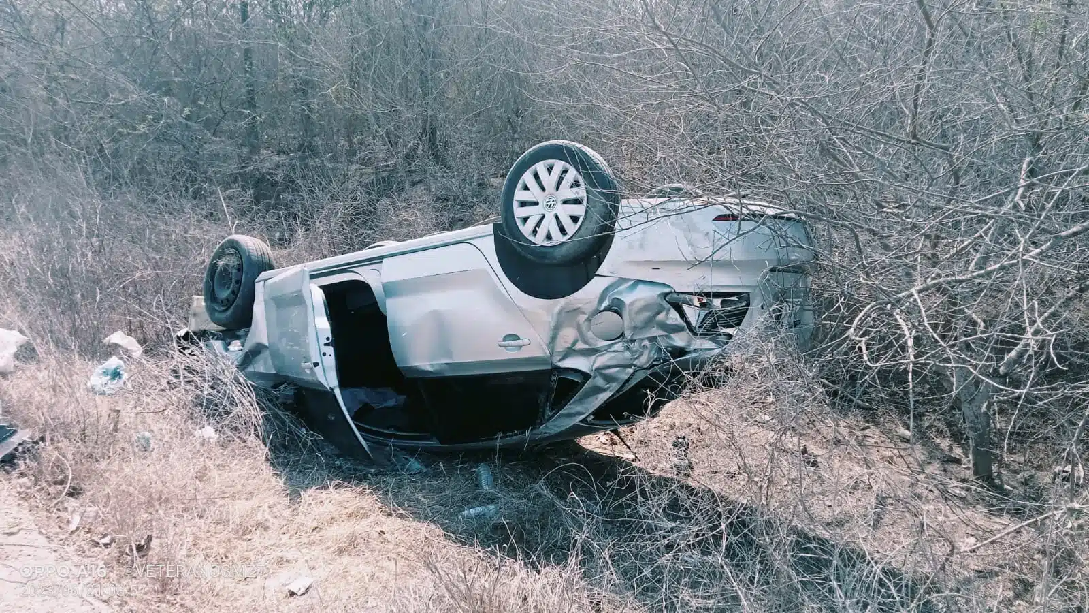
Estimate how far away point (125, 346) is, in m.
7.258
